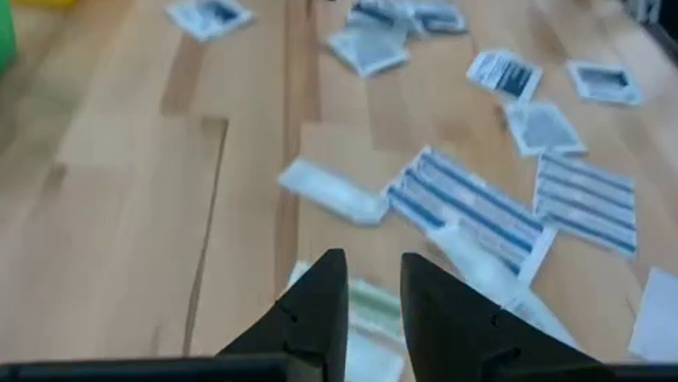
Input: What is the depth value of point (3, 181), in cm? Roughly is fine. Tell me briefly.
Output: Point (3, 181) has a depth from the camera of 22 centimetres.
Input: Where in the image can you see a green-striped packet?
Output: (367, 315)
